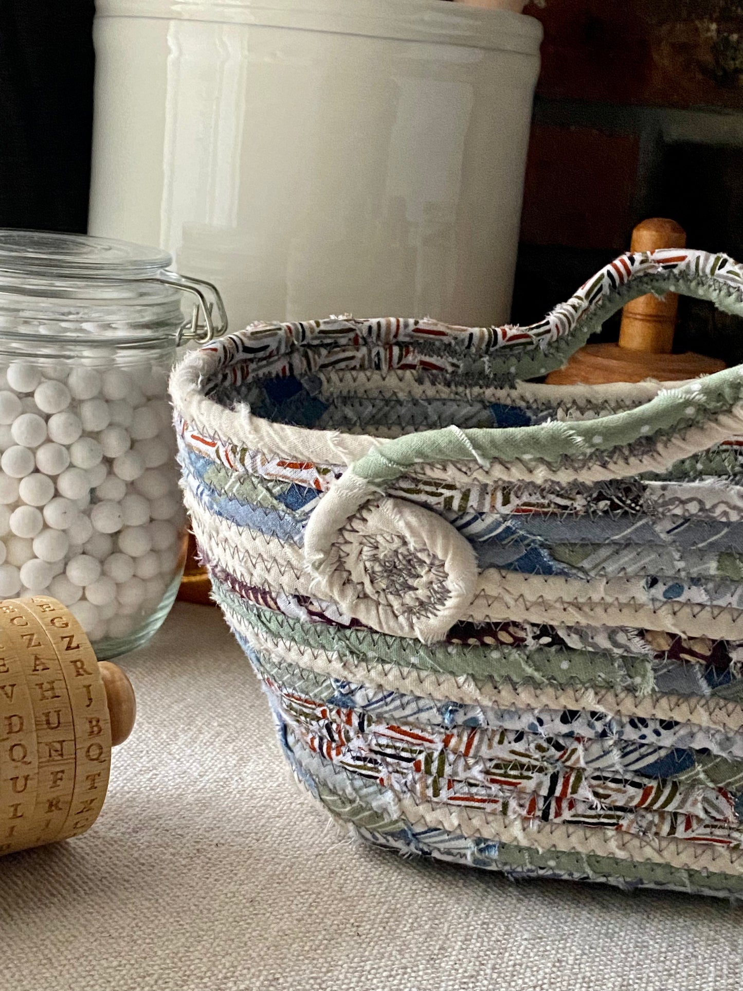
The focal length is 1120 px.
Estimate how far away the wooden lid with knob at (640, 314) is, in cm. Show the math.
Edges: (555, 370), (722, 369)
True size ≈ 9.4 cm
Size in the image = √((722 − 555)² + (370 − 369)²) = 167 px
Distance from the camera = focal length × true size ÷ size in the image = 1120 × 9.4 ÷ 167 = 63.0 cm
